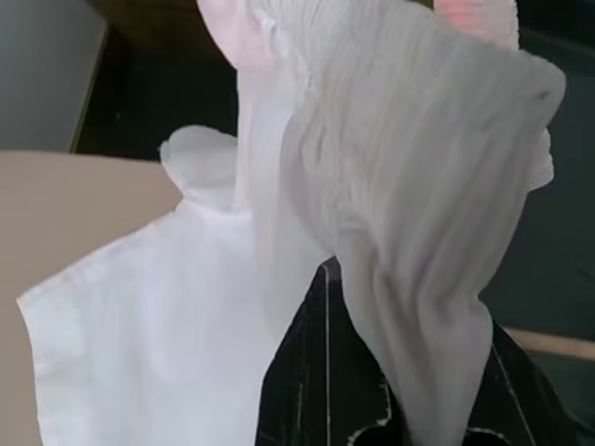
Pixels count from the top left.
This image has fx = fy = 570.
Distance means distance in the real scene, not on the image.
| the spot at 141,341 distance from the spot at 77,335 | 1.6 inches |
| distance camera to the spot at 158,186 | 14.0 inches |
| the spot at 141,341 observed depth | 12.6 inches |
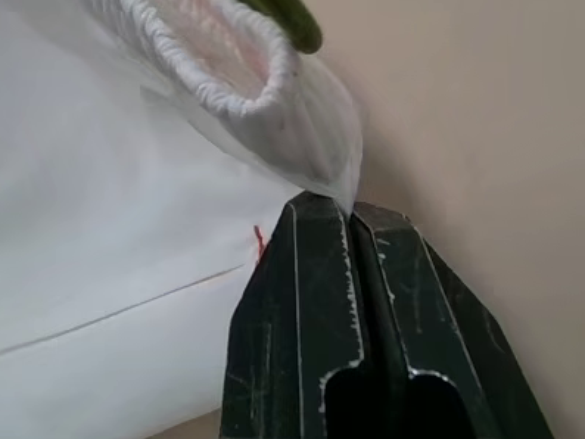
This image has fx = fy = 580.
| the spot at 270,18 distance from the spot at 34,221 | 4.7 inches |
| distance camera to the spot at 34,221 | 6.4 inches |
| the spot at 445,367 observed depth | 2.4 inches |
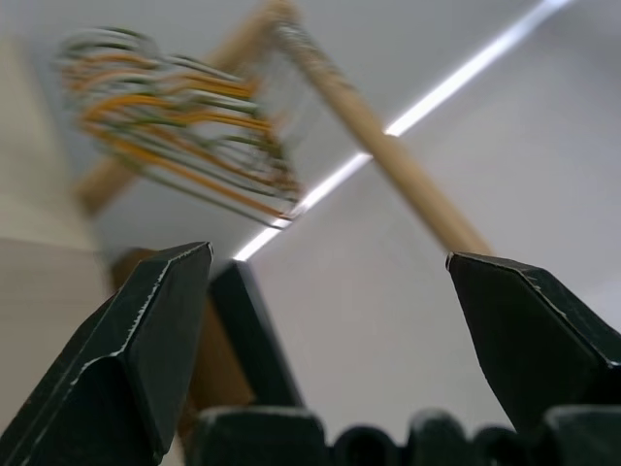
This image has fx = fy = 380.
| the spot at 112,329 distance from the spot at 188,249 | 1.4 inches |
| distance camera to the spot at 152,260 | 3.1 inches |
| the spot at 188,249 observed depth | 3.8 inches |
